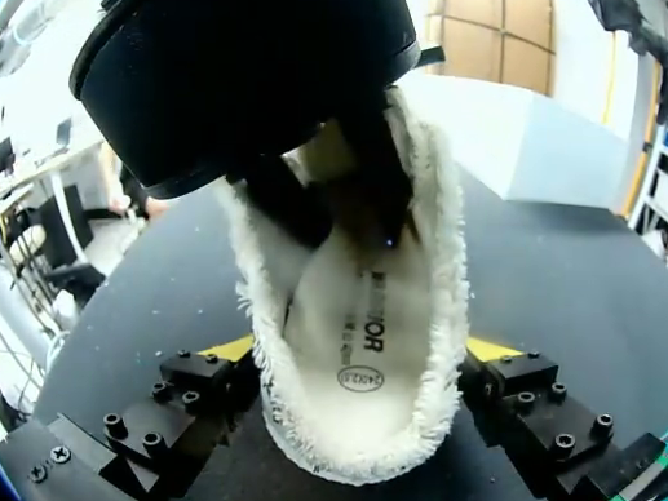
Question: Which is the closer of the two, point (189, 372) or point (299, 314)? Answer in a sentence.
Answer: Point (189, 372) sits closer.

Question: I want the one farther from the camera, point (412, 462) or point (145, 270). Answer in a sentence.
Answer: Point (145, 270), it's more distant.

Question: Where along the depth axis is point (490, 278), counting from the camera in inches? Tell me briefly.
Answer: Looks like 6.8 in.

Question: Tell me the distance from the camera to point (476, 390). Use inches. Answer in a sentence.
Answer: Its depth is about 2.9 in.

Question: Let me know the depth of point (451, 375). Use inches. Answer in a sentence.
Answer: I'd estimate 2.9 in.

